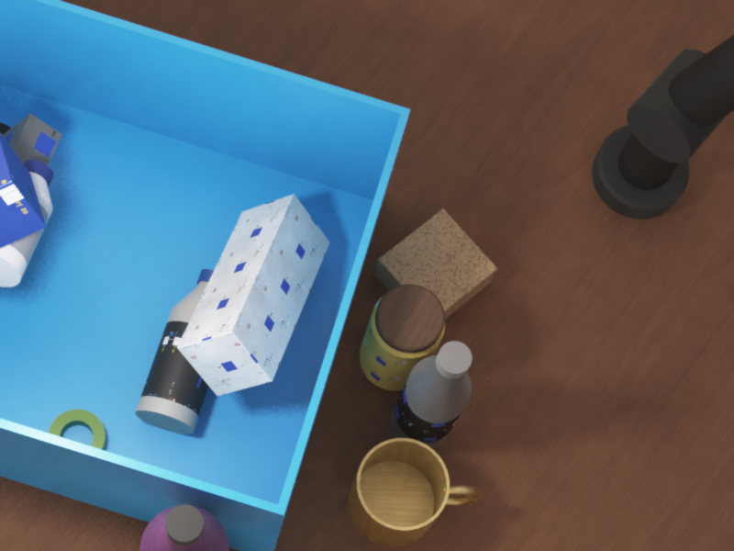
> The jar at (x=401, y=334) from the box at (x=254, y=297), distance?
0.14 m
> Is the box at (x=254, y=297) more distant from the camera than 3 m? (yes/no)
no
> Taking 2 m as the threshold, is the bottle at (x=434, y=396) beyond it from the camera? (yes/no)
no
> the depth at pixel (x=86, y=476)?
1.51 m
> Pixel (x=190, y=539) or the jar at (x=401, y=334), which one's closer?
pixel (x=190, y=539)
> Pixel (x=261, y=519) — depth?
1.46 m
